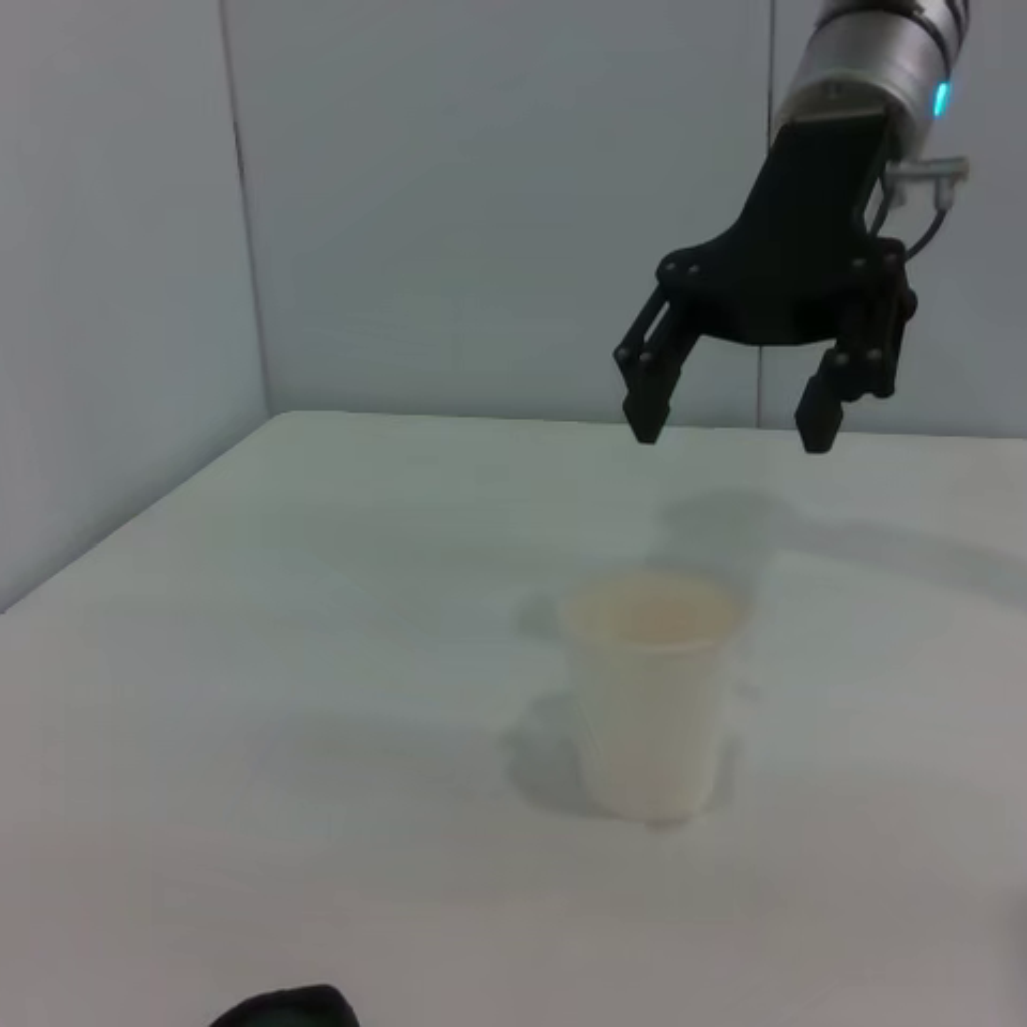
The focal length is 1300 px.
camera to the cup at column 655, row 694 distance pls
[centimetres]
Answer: Roughly 47.6 centimetres.
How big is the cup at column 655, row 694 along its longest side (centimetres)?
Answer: I'd put the cup at column 655, row 694 at 9.7 centimetres.
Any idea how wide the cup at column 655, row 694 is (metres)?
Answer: roughly 0.061 metres
